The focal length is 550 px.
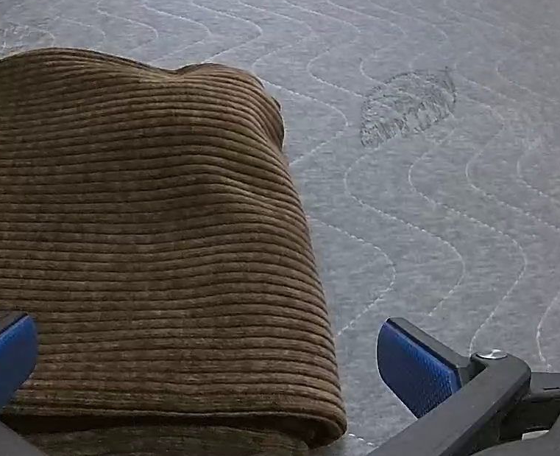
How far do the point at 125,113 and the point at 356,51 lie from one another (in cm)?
29.9

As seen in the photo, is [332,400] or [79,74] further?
[79,74]

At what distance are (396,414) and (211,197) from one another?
0.15 m

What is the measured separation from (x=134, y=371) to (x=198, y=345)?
0.101 feet

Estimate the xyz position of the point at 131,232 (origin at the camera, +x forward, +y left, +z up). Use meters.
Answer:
(0.274, 0.076, -0.003)

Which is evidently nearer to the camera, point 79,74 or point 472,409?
point 472,409

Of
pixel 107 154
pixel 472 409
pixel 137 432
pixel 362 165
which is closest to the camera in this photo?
pixel 472 409

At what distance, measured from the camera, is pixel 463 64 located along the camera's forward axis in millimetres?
532

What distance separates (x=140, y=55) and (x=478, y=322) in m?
0.37

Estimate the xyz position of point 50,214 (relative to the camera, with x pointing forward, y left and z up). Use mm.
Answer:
(273, 121, 7)

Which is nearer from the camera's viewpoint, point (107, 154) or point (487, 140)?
point (107, 154)

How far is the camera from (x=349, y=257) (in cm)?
35.2

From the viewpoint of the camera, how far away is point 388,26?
0.57 metres

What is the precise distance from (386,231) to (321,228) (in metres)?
0.04

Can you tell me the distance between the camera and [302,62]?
503mm

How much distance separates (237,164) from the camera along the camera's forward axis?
0.30m

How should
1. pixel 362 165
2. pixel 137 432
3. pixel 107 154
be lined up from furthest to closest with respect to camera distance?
pixel 362 165 → pixel 107 154 → pixel 137 432

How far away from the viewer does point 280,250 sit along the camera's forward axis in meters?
0.28

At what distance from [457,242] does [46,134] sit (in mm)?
276

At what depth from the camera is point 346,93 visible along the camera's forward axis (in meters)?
0.47

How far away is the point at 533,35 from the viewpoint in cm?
60.1

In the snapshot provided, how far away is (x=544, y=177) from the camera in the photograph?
0.43 metres

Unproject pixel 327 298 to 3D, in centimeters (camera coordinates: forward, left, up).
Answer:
(32.9, -2.9, -4.2)
